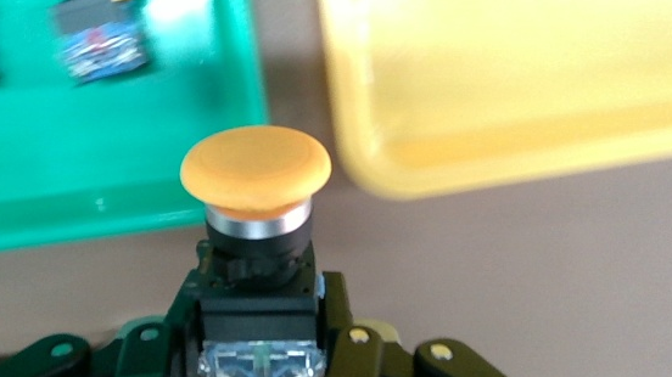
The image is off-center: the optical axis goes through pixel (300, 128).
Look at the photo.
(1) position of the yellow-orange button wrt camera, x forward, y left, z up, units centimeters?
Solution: (12.5, 1.3, -1.1)
